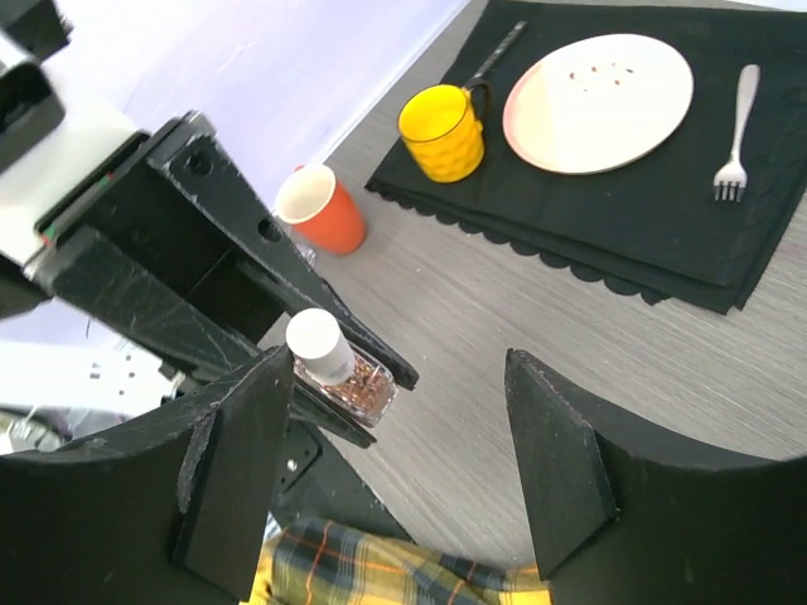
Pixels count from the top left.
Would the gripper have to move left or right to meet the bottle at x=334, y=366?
Horizontally, the bottle at x=334, y=366 is offset from the gripper to the left.

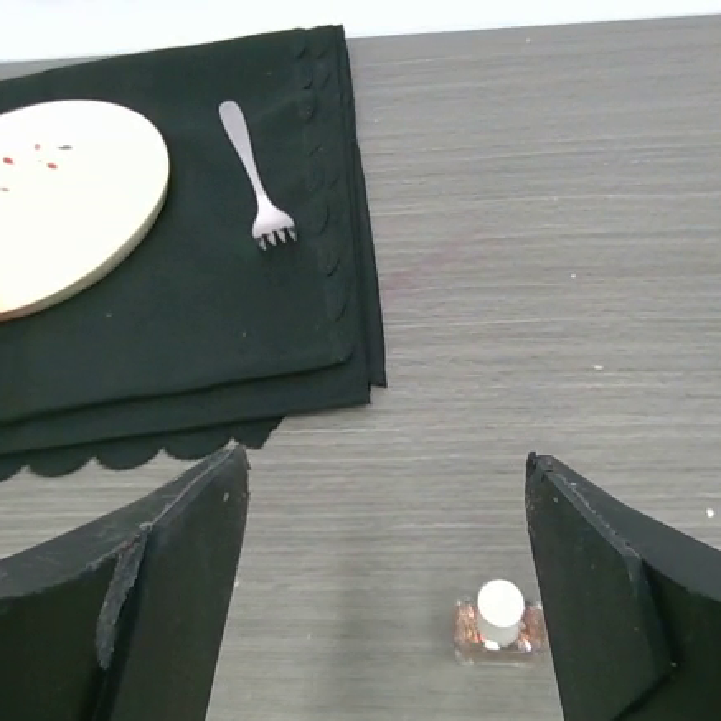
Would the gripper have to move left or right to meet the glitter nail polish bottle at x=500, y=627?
Horizontally, the glitter nail polish bottle at x=500, y=627 is offset from the gripper to the right.

